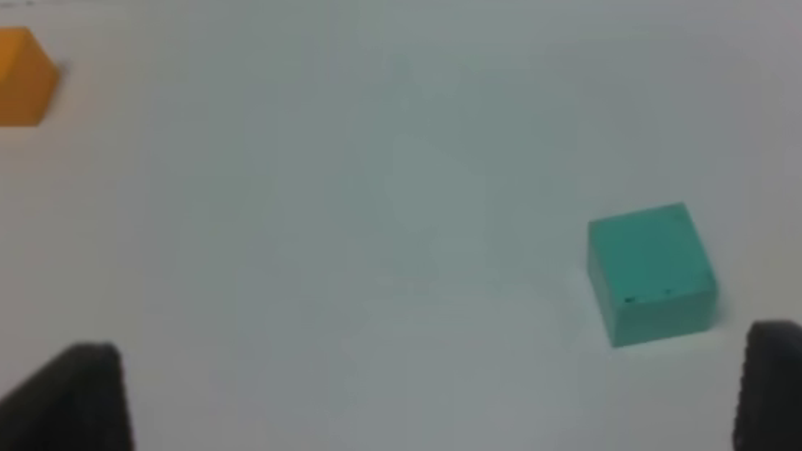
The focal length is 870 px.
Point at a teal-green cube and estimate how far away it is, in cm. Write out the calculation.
Location: (652, 273)
Edge pixels: (638, 210), (665, 337)
Apparent size = √((665 − 638)² + (337 − 210)²) = 130 px
Physical size ≈ 5.3 cm
Distance from the camera = focal length × physical size / apparent size = 870 × 5.3 / 130 = 35.5 cm
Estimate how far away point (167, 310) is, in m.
0.41
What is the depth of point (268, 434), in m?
0.36
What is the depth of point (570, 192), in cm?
41.7
